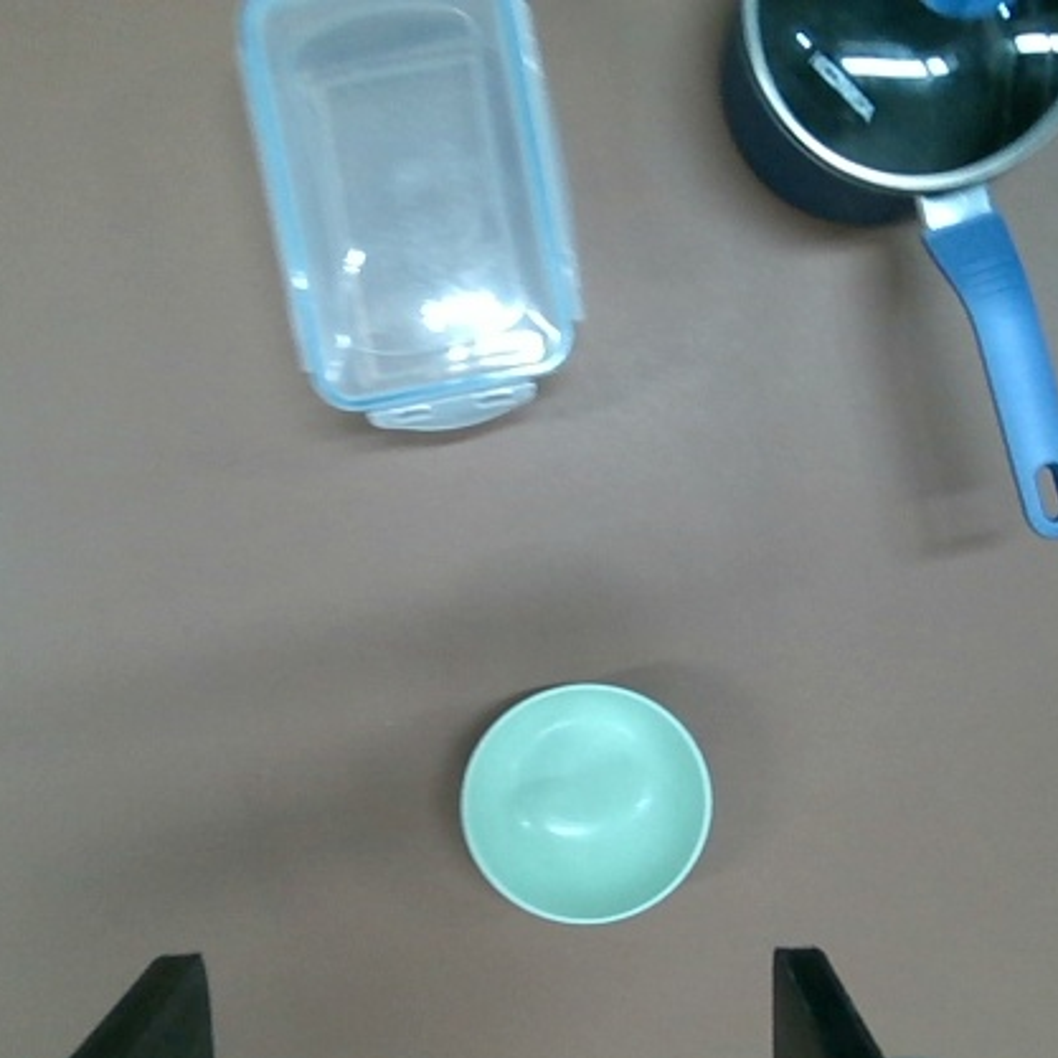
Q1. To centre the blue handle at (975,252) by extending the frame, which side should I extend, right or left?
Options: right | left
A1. right

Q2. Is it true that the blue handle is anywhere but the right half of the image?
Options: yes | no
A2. no

